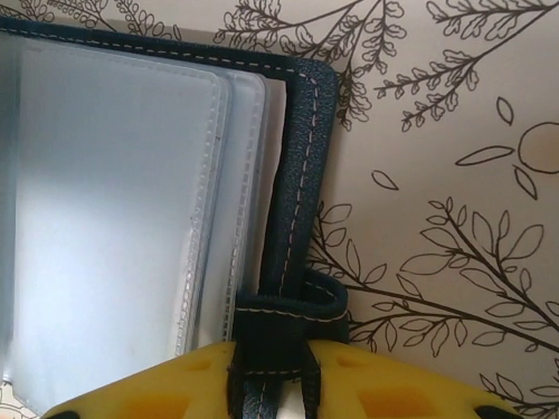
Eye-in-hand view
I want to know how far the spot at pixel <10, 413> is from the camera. I'd estimate 13.7 cm.
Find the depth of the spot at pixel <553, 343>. The camera is 8.0 cm from the spot at pixel <553, 343>.
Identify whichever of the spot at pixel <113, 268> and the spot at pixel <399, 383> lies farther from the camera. Farther: the spot at pixel <113, 268>
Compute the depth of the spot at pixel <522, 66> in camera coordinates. The depth is 7.3 cm.
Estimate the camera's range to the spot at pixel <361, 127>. I'd say 8.4 cm.
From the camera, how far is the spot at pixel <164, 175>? 8.6 cm, roughly.
